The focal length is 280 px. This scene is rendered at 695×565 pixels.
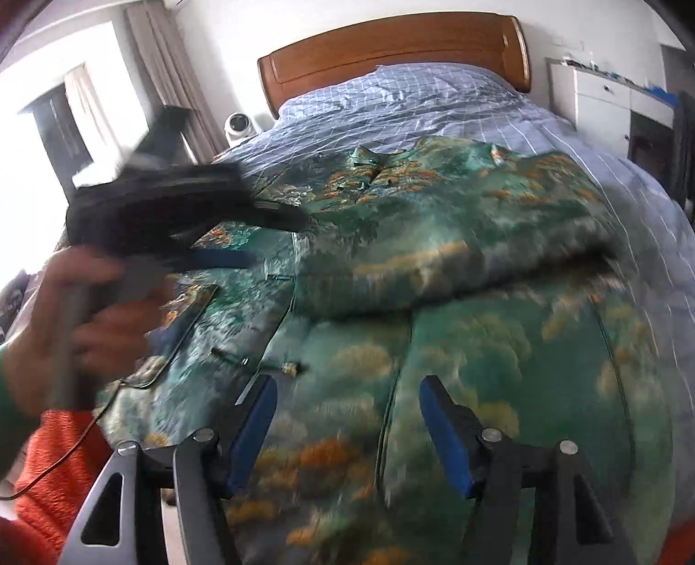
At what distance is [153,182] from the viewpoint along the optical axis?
109mm

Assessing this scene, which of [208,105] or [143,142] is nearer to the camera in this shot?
[143,142]

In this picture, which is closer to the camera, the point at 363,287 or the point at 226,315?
the point at 363,287

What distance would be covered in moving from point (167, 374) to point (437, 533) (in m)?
0.23

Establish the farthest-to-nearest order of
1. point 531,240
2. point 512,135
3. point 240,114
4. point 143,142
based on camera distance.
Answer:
point 240,114 > point 512,135 > point 531,240 > point 143,142

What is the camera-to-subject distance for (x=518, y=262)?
16.2 cm

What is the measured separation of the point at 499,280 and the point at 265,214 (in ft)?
0.52

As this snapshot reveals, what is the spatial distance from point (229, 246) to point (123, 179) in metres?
0.25

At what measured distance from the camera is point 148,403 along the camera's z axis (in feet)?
0.59

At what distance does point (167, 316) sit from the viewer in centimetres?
25.9

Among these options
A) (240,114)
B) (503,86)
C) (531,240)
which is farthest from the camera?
(240,114)

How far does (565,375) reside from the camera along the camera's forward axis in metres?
0.11

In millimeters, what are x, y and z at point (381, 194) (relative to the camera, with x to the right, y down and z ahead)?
(42, -109, 337)

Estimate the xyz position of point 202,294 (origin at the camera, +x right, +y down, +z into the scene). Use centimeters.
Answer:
(-15.3, 1.0, 26.9)

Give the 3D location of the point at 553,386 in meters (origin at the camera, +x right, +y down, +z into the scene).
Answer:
(0.108, 0.052, 0.110)

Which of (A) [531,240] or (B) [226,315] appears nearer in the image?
(A) [531,240]

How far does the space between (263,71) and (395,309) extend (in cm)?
224.3

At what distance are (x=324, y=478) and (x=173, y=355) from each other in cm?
18.2

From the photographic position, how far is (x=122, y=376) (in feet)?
0.39

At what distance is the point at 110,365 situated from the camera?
0.11m

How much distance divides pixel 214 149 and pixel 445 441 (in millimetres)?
2743

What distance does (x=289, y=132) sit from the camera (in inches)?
43.21

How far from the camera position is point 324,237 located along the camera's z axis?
0.782ft
